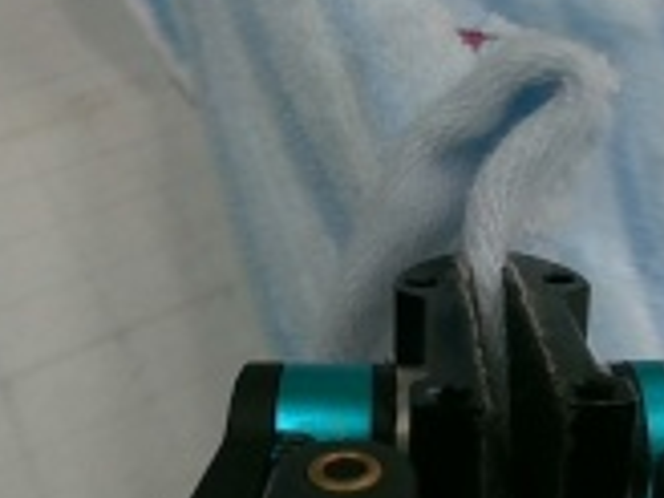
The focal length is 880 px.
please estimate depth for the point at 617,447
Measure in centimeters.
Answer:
Approximately 7.7 cm
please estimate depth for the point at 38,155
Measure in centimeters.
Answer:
Approximately 22.8 cm
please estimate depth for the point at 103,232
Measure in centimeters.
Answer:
Approximately 20.6 cm
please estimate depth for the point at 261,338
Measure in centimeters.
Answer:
Approximately 17.9 cm
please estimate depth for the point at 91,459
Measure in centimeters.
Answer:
Approximately 16.1 cm
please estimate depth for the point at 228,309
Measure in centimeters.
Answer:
Approximately 18.6 cm
